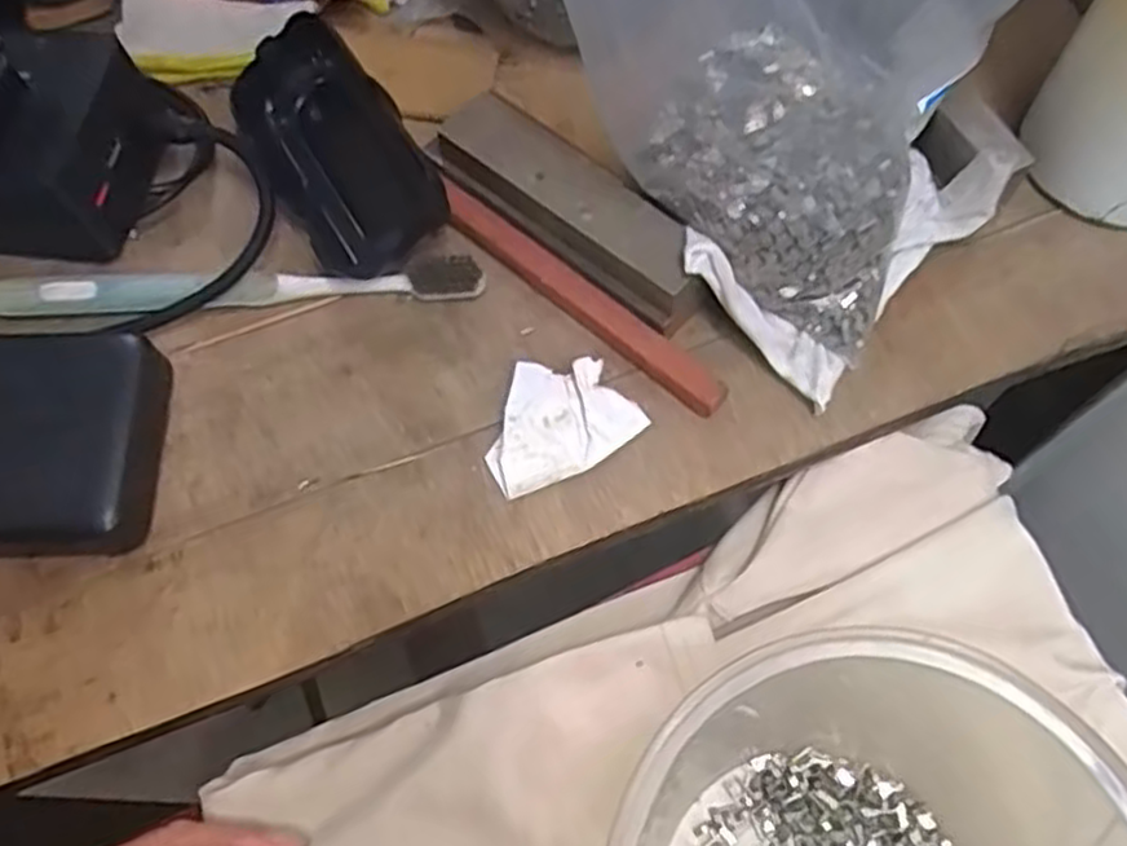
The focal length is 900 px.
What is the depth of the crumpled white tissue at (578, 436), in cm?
30.7
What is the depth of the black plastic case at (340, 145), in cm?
34.2
